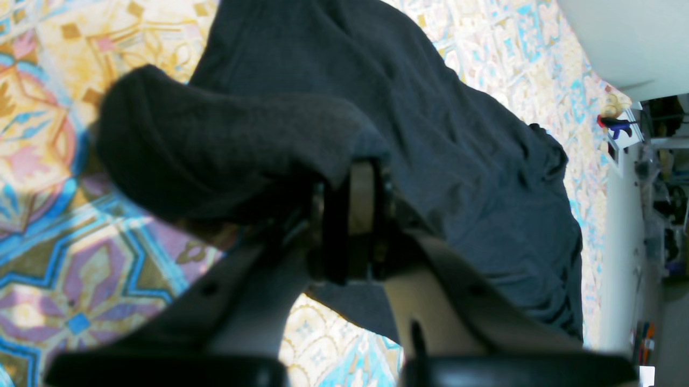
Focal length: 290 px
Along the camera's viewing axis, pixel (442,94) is 11.6in out.
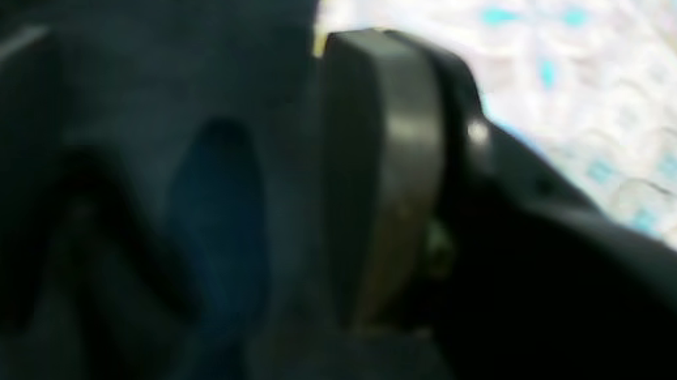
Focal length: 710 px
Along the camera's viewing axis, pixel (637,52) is 12.8in out.
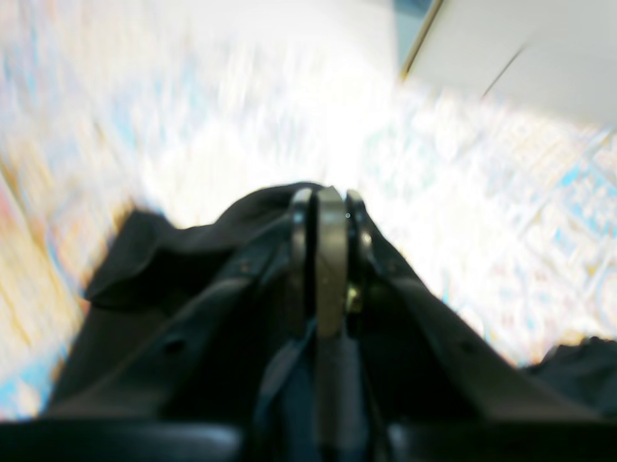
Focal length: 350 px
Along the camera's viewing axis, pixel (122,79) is 14.3in out.
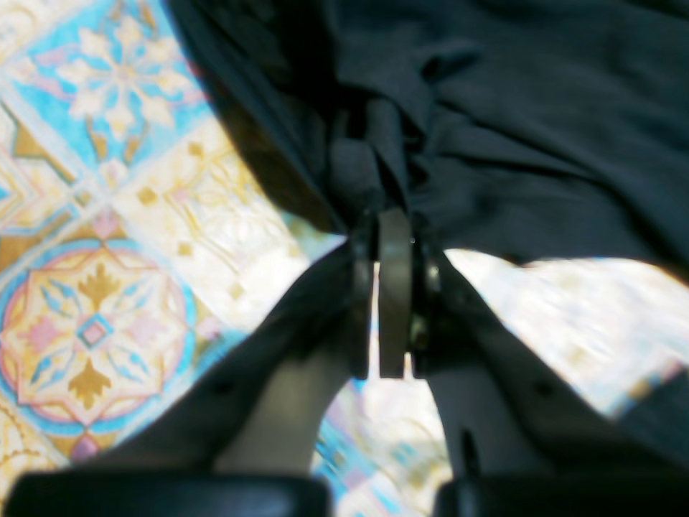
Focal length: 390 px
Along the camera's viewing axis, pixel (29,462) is 7.2in out.
